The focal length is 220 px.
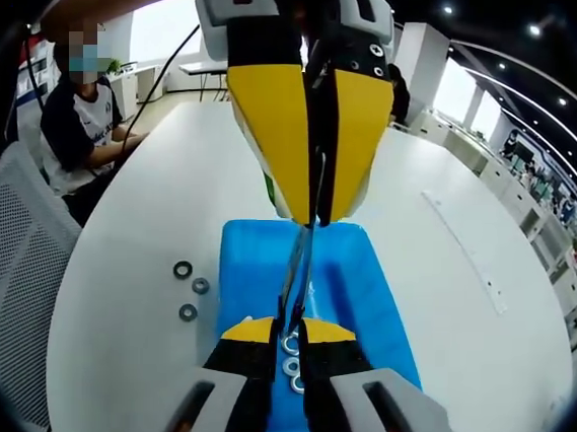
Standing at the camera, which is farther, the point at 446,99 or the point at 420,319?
the point at 446,99

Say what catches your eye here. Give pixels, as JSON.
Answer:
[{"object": "tweezers", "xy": [295, 262]}]

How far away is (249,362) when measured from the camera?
6.5 cm

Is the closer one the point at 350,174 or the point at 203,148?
the point at 350,174

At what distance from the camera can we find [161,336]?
0.130 m

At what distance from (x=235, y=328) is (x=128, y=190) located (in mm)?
270

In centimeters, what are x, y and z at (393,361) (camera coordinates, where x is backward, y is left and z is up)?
(-11.2, -7.4, -10.2)

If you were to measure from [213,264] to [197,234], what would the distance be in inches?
1.66

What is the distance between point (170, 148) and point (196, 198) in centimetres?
16.4

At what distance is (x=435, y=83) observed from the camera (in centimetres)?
301.3

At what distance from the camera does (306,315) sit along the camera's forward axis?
0.169 metres

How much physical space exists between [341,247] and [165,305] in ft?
0.553

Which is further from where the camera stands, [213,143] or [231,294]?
[213,143]

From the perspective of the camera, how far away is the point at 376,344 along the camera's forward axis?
5.32 inches

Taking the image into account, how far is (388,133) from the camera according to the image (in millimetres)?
676

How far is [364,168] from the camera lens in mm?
61

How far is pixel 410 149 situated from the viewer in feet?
1.953

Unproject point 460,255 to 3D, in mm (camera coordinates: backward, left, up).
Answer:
(-267, -285, -62)
